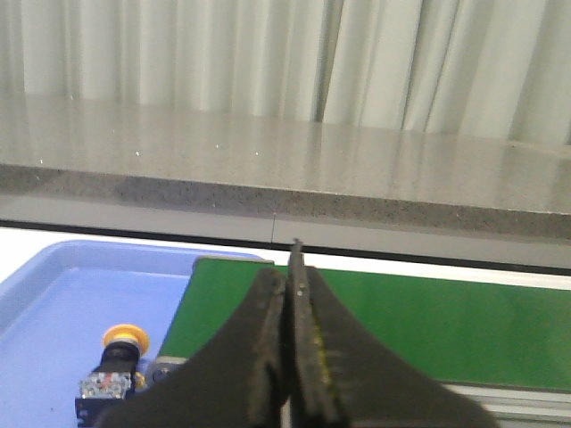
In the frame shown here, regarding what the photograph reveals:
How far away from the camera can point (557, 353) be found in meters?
0.353

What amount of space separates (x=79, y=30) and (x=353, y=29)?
0.645 metres

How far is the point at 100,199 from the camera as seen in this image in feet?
1.984

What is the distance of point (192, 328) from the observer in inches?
13.18

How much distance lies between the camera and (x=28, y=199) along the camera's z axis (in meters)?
0.604

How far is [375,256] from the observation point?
64.7cm

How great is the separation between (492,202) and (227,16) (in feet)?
2.384

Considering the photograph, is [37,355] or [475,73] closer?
[37,355]

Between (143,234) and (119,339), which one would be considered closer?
(119,339)

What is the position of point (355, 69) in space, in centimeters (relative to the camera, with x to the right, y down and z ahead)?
(16.9, -30.9, 107.2)

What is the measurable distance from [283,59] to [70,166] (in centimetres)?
61.9

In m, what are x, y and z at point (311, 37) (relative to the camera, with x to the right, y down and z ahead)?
(0.061, -0.377, 1.043)

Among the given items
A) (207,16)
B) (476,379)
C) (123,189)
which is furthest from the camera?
(207,16)

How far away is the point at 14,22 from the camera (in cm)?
104.2

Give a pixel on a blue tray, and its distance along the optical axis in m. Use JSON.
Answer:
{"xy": [54, 304], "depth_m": 0.454}

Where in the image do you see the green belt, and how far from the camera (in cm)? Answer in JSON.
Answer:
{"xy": [428, 316], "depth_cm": 38.5}

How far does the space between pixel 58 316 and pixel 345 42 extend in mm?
860

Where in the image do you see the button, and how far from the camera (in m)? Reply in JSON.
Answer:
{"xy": [114, 371], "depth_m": 0.338}

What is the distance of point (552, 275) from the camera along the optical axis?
656mm

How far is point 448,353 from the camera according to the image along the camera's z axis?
0.340 meters
